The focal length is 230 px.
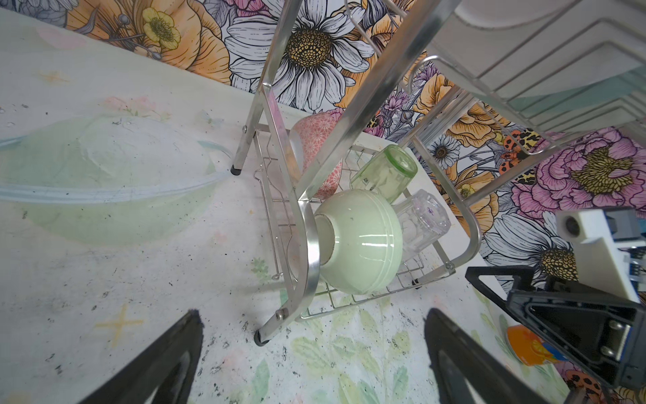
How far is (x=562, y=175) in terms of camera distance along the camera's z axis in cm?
57.5

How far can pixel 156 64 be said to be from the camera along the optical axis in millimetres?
421

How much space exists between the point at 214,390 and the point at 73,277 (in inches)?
6.25

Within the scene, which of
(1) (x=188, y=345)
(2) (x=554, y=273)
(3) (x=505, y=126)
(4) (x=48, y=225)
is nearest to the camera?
(1) (x=188, y=345)

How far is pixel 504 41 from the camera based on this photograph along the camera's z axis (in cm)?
15.0

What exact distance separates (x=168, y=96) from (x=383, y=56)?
0.406 metres

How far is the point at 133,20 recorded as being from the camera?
0.402m

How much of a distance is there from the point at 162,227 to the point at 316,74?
477 millimetres

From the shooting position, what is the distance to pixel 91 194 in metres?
0.247

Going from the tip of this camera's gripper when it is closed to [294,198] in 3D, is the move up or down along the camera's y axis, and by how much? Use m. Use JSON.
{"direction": "up", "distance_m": 0.048}

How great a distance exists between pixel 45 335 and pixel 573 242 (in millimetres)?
493

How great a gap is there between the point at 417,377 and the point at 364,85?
14.78 inches

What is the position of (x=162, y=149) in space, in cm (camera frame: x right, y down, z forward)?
(-21.7, -5.9, 32.3)

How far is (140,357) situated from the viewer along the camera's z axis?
0.066 m

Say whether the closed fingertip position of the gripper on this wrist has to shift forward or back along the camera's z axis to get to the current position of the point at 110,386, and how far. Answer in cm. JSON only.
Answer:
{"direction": "back", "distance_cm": 3.7}

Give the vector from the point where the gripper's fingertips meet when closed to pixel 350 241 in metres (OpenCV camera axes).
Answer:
(0.036, -0.008, 0.128)

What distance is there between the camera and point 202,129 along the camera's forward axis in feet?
1.259

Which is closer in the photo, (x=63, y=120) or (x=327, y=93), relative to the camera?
(x=63, y=120)

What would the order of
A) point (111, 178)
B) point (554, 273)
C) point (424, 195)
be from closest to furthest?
point (111, 178) < point (424, 195) < point (554, 273)

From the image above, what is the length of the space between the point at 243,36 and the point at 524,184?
80.3 cm

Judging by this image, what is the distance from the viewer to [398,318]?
363 mm

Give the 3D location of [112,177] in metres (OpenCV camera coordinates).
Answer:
(-0.239, -0.018, 0.268)

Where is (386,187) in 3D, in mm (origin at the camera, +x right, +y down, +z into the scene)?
(114, -11, 363)

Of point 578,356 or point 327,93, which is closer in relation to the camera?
point 578,356

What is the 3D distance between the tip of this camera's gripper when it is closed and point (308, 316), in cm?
20.5

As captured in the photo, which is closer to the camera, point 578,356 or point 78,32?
point 578,356

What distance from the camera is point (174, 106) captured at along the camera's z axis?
0.384m
